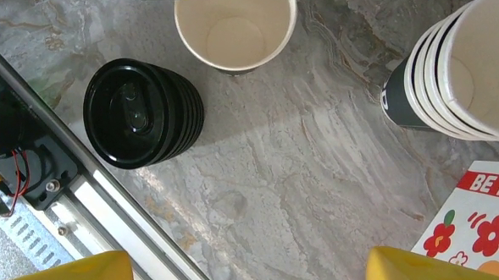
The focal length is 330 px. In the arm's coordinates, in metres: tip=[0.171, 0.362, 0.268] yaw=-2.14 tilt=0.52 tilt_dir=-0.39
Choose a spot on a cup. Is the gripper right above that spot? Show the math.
Cup: pixel (219, 29)
Going straight down, the gripper lands at: (273, 191)
Gap right in the picture ~ -0.052 m
Gap up in the picture ~ 0.170 m
Picture right, in the arm's axes = (cos(yaw), sin(yaw)) = (cos(-2.14), sin(-2.14)) = (-0.539, -0.842)
Picture up, in the arm's axes = (-sin(yaw), cos(yaw)) = (0.842, -0.539)
Move = gap right * picture right + gap up * picture up = -0.052 * (-0.539, -0.842) + 0.170 * (0.842, -0.539) = (0.171, -0.048) m
Goal = tip + move = (0.171, 0.362) + (0.171, -0.048) = (0.342, 0.314) m
Length of the move = sqrt(0.171**2 + (-0.048)**2) = 0.178 m
Lined up (within 0.02 m)? 0.178 >= 0.02, so no
